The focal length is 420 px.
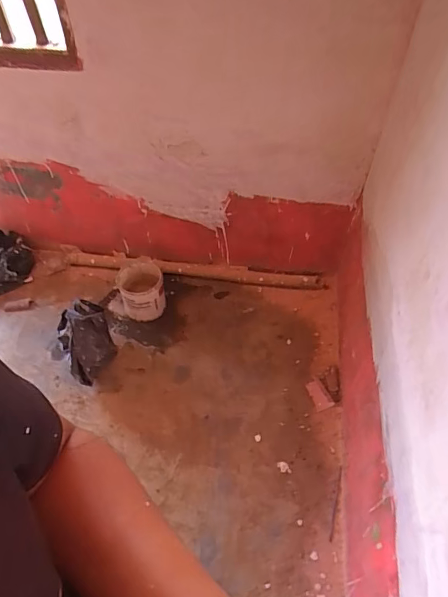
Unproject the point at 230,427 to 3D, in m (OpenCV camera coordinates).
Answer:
(0.022, 0.451, 1.480)

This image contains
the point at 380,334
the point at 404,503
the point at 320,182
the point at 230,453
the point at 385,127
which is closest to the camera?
the point at 404,503

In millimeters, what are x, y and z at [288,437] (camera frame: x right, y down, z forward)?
(221, 478, 1457)

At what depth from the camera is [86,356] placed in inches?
56.94

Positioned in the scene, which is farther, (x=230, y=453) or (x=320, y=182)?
(x=320, y=182)

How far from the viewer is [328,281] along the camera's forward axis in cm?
186.3

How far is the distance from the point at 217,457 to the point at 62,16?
1.365 metres

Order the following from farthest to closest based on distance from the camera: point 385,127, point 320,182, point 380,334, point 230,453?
point 320,182
point 230,453
point 385,127
point 380,334

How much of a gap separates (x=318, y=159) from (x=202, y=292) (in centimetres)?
69.2

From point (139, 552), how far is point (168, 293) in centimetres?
155.5

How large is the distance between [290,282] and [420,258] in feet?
3.100

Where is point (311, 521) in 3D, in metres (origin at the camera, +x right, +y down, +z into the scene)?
(0.267, 0.683, 1.297)

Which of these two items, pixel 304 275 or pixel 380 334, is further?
pixel 304 275

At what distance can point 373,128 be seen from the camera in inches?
53.56

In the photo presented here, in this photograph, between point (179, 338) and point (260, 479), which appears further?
point (179, 338)

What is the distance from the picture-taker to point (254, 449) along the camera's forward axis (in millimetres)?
1436

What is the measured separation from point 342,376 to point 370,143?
2.629 feet

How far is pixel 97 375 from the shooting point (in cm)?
157.2

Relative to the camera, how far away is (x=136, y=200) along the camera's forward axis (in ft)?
5.403

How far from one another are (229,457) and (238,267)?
80.6 cm

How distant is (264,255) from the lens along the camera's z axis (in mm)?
1826

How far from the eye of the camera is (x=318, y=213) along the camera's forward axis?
1.651 metres

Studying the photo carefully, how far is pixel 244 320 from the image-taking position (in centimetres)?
174.3
